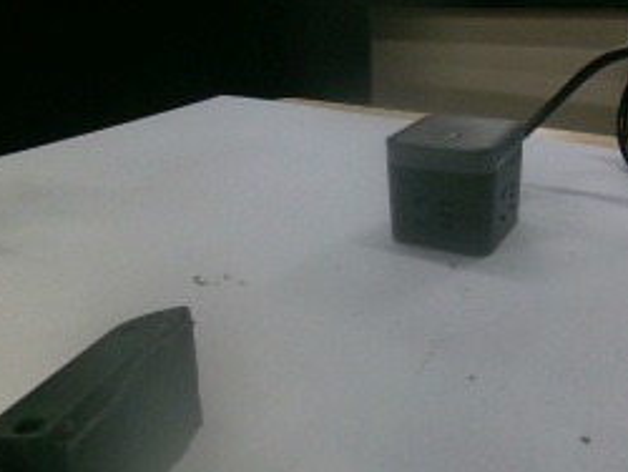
narrower than 10cm, the dark cube-shaped power strip? Write 1 for yes and 0 for no. 1
What is the depth value of the dark cube-shaped power strip? Reply in plain English. Roughly 26.1cm from the viewpoint.
